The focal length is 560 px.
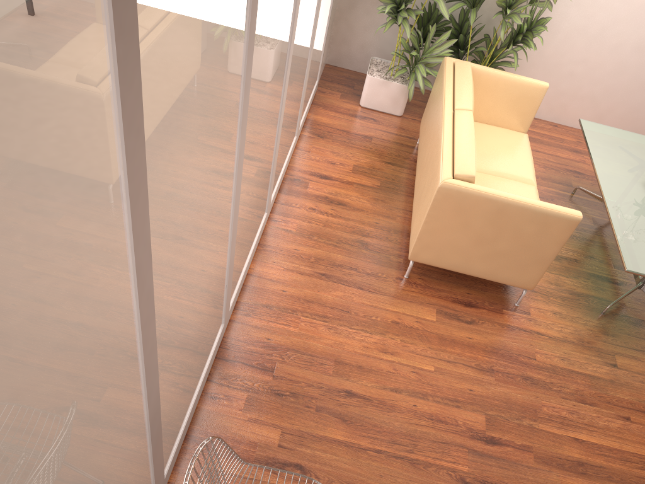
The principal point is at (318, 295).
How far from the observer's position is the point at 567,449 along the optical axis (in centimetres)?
309

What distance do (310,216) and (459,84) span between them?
4.76 ft

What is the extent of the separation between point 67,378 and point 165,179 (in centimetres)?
57

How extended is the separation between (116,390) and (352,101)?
14.6ft

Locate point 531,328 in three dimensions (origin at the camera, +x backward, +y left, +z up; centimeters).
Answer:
(-367, -141, -22)

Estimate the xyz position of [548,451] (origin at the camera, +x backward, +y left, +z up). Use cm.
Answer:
(-306, -127, -85)

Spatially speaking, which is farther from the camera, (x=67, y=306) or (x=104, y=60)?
(x=67, y=306)

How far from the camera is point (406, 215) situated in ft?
14.0

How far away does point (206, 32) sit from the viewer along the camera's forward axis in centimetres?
146

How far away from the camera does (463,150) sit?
11.2 feet

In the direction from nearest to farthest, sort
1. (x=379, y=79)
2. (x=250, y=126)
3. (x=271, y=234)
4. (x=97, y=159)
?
(x=97, y=159)
(x=250, y=126)
(x=271, y=234)
(x=379, y=79)

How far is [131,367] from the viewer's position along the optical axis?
155 cm

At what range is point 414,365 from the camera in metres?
3.29

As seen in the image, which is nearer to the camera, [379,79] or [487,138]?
[487,138]

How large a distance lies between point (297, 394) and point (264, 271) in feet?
3.06

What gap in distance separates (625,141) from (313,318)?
10.1 feet

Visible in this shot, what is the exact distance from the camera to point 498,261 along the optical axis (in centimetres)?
353

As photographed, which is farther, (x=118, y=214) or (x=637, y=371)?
(x=637, y=371)

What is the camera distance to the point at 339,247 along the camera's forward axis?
12.7 ft

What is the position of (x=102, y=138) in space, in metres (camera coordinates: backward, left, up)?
(-1.01, 0.39, 0.29)

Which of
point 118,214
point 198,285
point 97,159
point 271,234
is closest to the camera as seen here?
point 97,159

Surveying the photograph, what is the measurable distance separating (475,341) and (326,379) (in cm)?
104

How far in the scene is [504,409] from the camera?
10.5 feet
